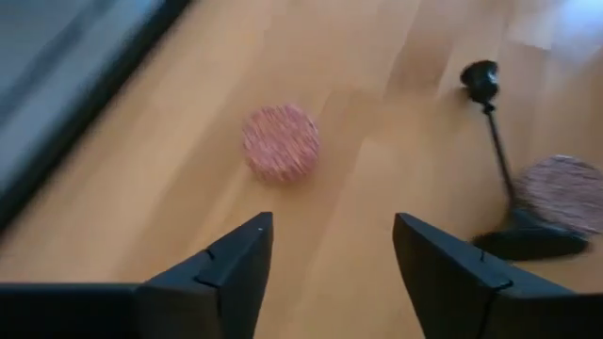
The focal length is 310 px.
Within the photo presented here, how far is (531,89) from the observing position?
298 millimetres

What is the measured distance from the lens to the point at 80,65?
0.347 meters

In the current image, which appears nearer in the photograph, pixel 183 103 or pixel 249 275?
pixel 249 275

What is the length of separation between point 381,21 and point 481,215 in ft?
0.754

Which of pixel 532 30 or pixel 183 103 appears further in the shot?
pixel 532 30

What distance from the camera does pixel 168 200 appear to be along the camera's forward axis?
0.263 metres

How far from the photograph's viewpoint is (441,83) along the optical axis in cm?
30.4

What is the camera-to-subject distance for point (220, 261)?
68mm

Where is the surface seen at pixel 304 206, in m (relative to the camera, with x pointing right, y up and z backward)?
(0.000, -0.029, -0.258)

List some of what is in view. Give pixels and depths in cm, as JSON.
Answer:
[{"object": "pink glittery round holder", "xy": [281, 141], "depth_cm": 24.0}]

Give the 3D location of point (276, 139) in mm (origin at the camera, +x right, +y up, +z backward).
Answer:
(-22, 26, -240)

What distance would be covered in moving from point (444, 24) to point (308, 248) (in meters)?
0.285

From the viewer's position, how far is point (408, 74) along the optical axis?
30.8cm

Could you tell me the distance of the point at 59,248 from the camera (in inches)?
9.78

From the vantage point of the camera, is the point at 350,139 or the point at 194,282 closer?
the point at 194,282

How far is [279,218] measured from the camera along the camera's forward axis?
0.835ft

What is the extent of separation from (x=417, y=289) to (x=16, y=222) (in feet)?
1.062

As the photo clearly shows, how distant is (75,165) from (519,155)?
403mm
